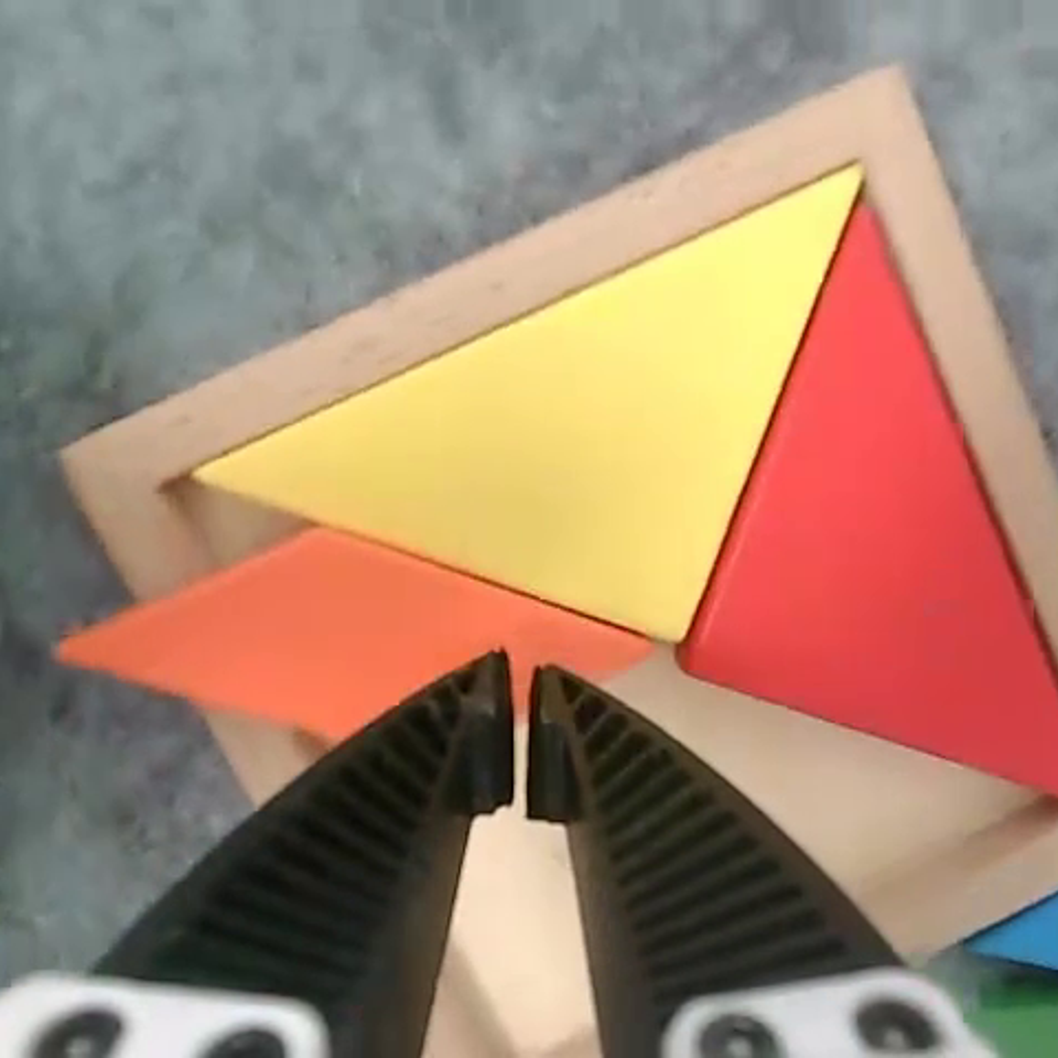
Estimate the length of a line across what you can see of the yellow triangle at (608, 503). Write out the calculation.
Real size ≈ 5.0 cm
Opposite edges: (523, 317), (672, 642)
Size in pixels = sqrt((672 - 523)^2 + (642 - 317)^2) = 358 px
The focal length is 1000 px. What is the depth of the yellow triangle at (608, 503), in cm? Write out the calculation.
Depth = focal length * real size / size in pixels = 1000 * 5.0 / 358 = 14.0 cm
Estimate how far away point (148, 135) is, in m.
0.134
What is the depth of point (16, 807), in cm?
14.2
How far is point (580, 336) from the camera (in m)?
0.133
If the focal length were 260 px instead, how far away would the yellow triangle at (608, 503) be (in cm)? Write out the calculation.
Depth = focal length * real size / size in pixels = 260 * 5.0 / 358 = 3.6 cm
